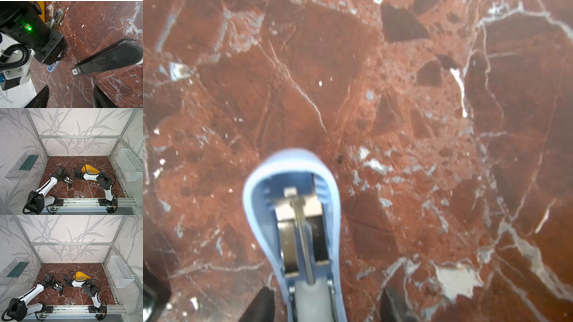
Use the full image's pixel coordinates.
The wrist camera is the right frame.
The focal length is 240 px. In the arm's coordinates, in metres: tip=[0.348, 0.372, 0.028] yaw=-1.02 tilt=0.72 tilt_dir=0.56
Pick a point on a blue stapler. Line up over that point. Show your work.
Blue stapler: pixel (298, 227)
Going straight down, the gripper lands at: (321, 298)
Error right in the picture: about -0.008 m
Error up in the picture: about 0.026 m
Picture right, in the arm's axes = (cos(yaw), sin(yaw)) = (cos(-1.02), sin(-1.02)) = (0.523, -0.852)
Picture up, in the arm's axes = (-sin(yaw), cos(yaw)) = (0.852, 0.523)
Move = error right * picture right + error up * picture up = -0.008 * (0.523, -0.852) + 0.026 * (0.852, 0.523) = (0.018, 0.020) m
New position = tip + move = (0.348, 0.372) + (0.018, 0.020) = (0.366, 0.392) m
Distance to move = sqrt(0.018^2 + 0.020^2) = 0.027 m
Lined up before the move (within 0.02 m)? 0.027 >= 0.02, so no
